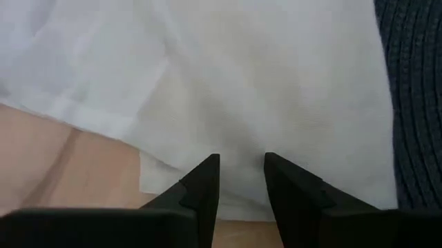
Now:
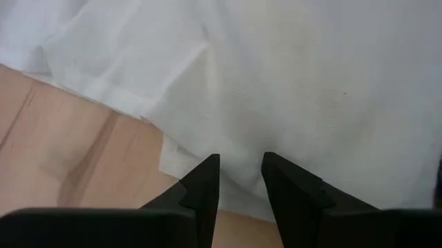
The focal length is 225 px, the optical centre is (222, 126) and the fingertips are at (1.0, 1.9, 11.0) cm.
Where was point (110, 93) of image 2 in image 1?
[74, 112]
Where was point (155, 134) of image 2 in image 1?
[125, 152]
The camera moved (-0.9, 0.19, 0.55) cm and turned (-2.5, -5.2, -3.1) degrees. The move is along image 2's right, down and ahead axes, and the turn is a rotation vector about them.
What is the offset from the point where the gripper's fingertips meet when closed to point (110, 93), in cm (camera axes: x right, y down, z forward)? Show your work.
Match in image 1: (74, 112)
Lens distortion: small
Without the rotation = (74, 112) rotated by (2.5, 5.2, 3.1) degrees = (102, 96)
Disparity in x = 102 - 110 = -8 px, too small to triangulate
Depth by eye ~ 15.0 cm
Right of the camera = (x - centre x) * depth / focal length = (110 - 222) * 15.0 / 225 = -7.5 cm
Down from the camera = (y - centre y) * depth / focal length = (93 - 126) * 15.0 / 225 = -2.2 cm
From the fingertips = (right, down, depth) - fingertips = (-7.5, -2.2, 15.0) - (1.0, 1.9, 11.0) = (-8.5, -4.1, 4.0) cm
Between the fingers? no
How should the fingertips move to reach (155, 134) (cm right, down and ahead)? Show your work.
Match in image 1: (125, 152)
Lens distortion: small
Without the rotation = (125, 152) rotated by (2.5, 5.2, 3.1) degrees = (148, 137)
Disparity in x = 148 - 155 = -7 px, too small to triangulate
Depth by eye ~ 13.4 cm
Right of the camera = (x - centre x) * depth / focal length = (155 - 222) * 13.4 / 225 = -4.0 cm
Down from the camera = (y - centre y) * depth / focal length = (134 - 126) * 13.4 / 225 = 0.5 cm
From the fingertips = (right, down, depth) - fingertips = (-4.0, 0.5, 13.4) - (1.0, 1.9, 11.0) = (-5.0, -1.4, 2.4) cm
Between the fingers? no
